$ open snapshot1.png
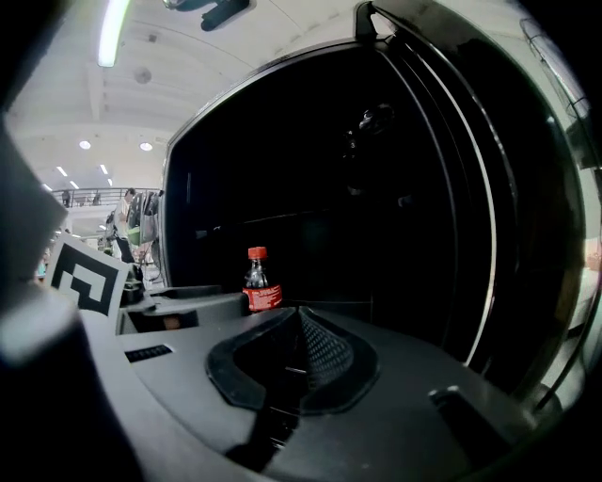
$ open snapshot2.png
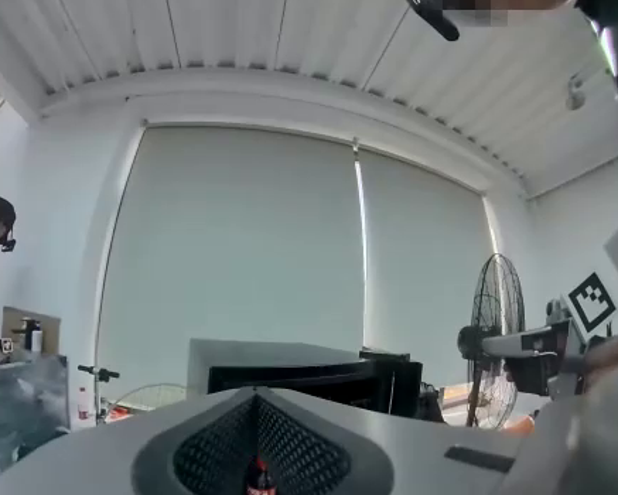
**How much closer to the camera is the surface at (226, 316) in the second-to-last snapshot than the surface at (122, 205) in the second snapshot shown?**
101 centimetres

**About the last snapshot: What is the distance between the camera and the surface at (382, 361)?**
around 42 centimetres

